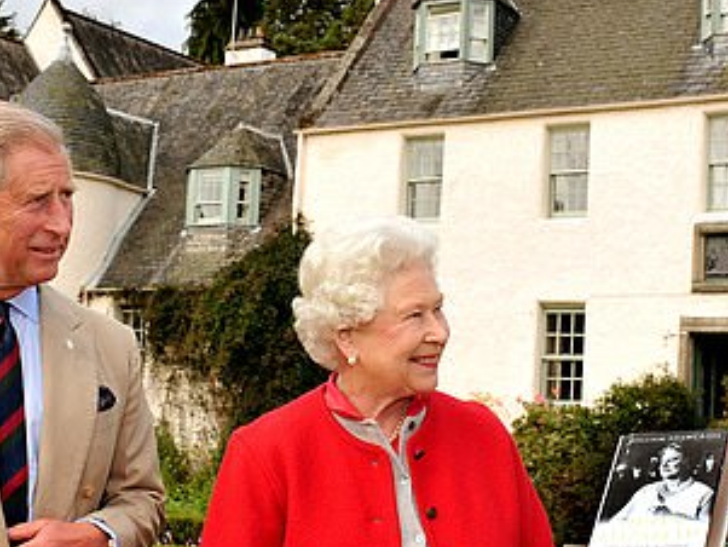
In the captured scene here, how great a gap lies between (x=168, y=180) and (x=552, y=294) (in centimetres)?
957

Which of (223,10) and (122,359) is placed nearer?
(122,359)

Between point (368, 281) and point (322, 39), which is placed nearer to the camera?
point (368, 281)

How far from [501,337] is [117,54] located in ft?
52.7

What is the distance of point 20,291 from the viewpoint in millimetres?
3306

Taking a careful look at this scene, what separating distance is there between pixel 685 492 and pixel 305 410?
923 mm

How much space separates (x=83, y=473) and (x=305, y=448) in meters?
0.57

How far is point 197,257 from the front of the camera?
2503cm

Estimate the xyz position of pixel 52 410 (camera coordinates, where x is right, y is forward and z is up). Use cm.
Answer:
(-72, 320, -32)

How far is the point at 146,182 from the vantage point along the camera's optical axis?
27826 mm

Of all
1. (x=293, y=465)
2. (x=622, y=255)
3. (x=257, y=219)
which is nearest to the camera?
(x=293, y=465)

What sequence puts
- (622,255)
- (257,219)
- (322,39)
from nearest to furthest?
1. (622,255)
2. (257,219)
3. (322,39)

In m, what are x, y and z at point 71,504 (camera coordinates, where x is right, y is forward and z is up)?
(-0.68, 3.19, -0.53)

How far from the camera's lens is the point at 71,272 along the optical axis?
26.0 m

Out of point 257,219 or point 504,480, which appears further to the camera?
point 257,219

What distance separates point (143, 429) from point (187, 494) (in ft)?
59.9

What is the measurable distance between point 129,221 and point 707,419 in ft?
40.2

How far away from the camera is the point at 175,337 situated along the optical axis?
23.8m

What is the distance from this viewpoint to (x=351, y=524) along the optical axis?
9.72ft

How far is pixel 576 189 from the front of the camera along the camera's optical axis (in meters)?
21.5

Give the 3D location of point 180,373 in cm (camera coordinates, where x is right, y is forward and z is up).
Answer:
(-312, 2359, -171)

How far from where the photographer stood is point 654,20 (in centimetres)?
2184

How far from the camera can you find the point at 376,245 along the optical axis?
10.1ft
